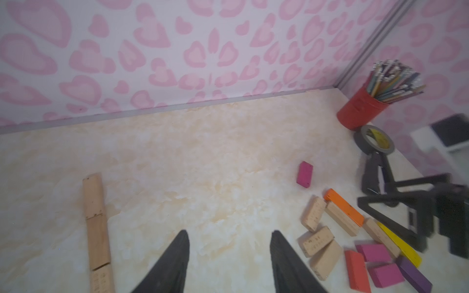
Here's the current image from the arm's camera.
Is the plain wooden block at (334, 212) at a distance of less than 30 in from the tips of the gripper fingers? yes
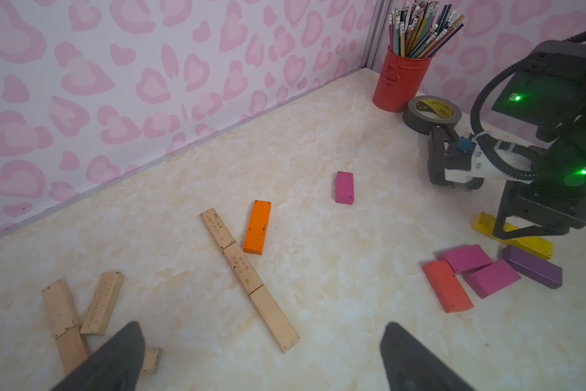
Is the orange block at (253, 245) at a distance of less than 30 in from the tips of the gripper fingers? yes
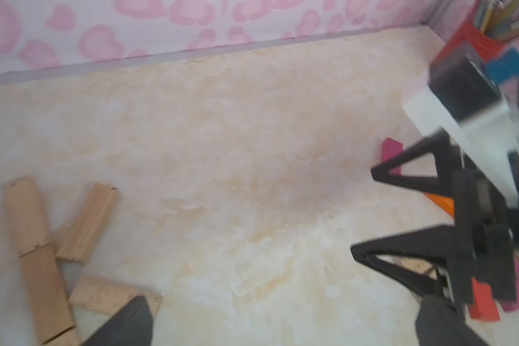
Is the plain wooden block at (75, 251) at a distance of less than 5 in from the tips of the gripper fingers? no
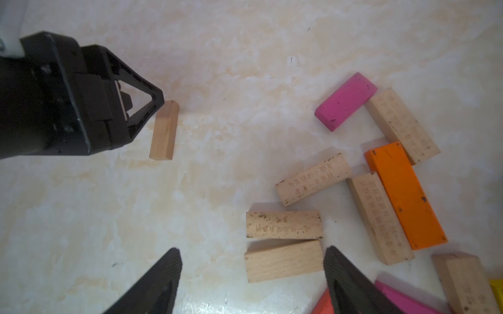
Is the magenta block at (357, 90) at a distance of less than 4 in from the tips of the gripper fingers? no
